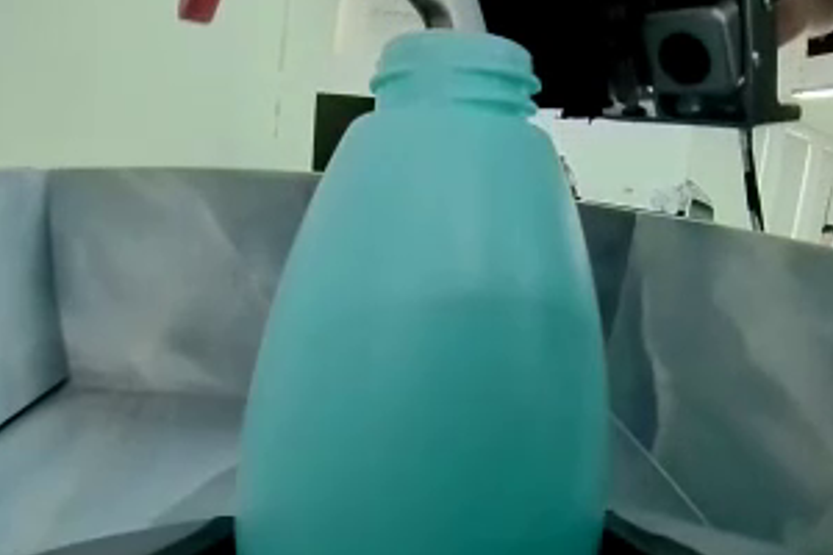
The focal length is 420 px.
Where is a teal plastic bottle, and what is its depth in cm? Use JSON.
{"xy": [423, 442], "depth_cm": 5.6}
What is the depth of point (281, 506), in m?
0.060
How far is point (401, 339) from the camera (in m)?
0.057
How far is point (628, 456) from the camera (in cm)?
20.8
